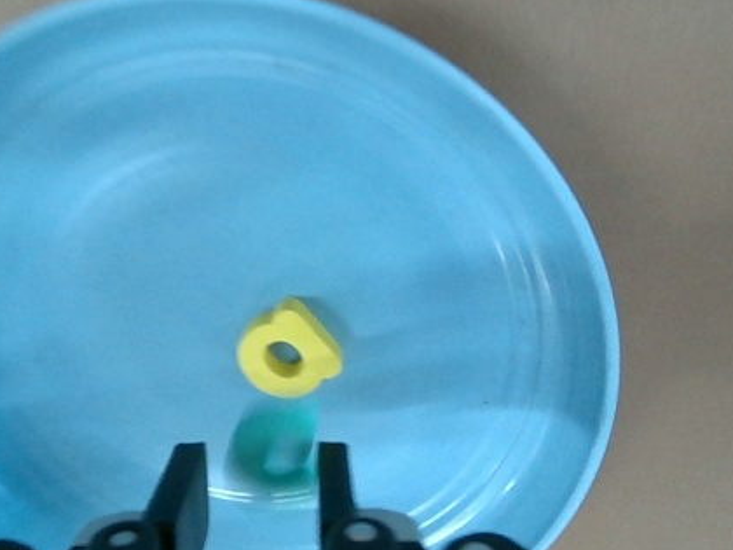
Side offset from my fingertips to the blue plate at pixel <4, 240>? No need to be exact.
7 cm to the left
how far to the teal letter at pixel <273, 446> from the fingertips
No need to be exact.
around 4 cm
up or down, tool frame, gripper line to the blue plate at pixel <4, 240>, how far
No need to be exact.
6 cm up
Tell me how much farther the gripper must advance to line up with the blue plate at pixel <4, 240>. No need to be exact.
around 3 cm
